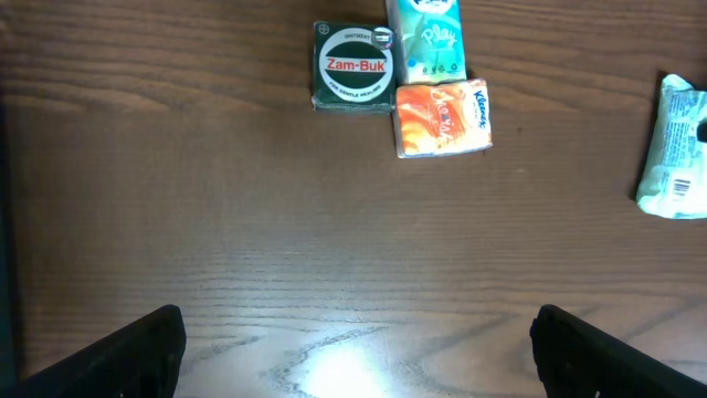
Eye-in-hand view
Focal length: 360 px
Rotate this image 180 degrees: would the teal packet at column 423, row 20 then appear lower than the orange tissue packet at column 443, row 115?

yes

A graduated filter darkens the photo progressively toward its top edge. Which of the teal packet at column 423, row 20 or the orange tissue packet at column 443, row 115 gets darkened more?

the teal packet

